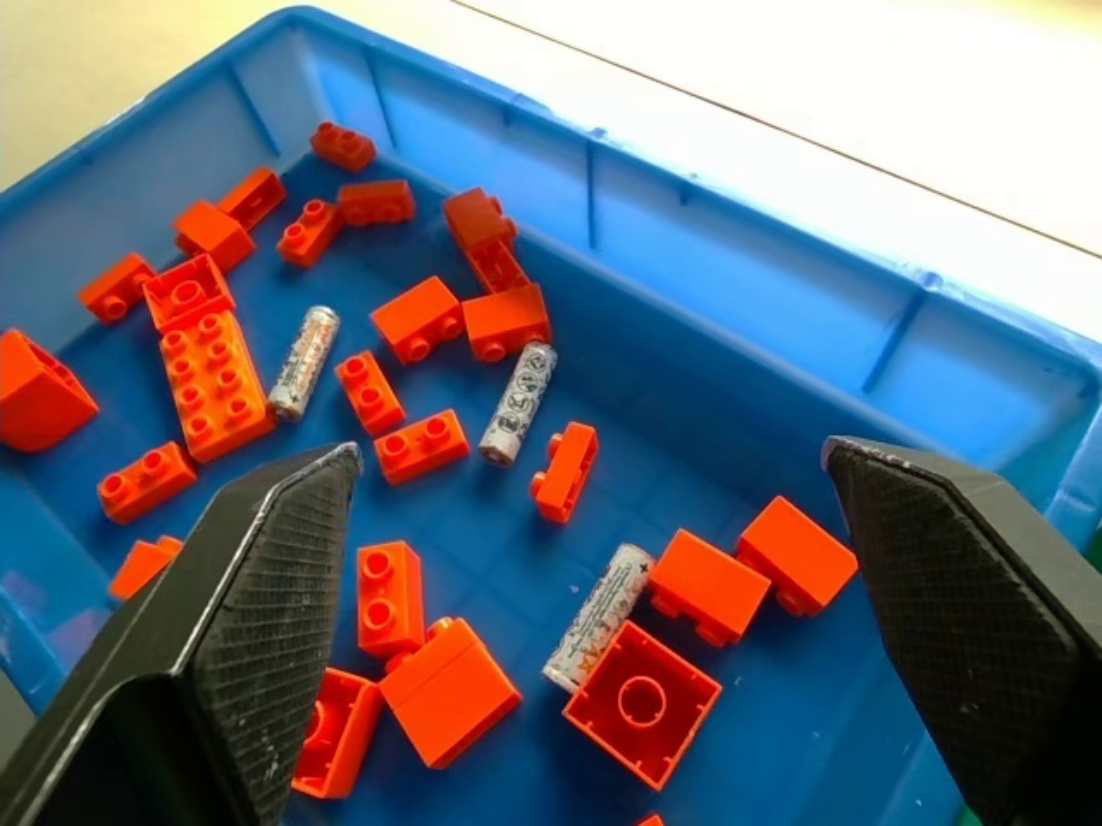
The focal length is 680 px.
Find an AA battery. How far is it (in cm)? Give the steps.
Pixel: (519, 405)
Opposite edges: (492, 461), (546, 344)
Span in pixels = sqrt((546 - 492)^2 + (461 - 344)^2) = 129 px
Actual span: about 4.7 cm
Distance from the camera = focal length * actual span / span in pixels = 680 * 4.7 / 129 = 24.8 cm
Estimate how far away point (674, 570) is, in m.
0.191
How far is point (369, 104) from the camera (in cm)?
29.7
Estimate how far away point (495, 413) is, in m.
0.234
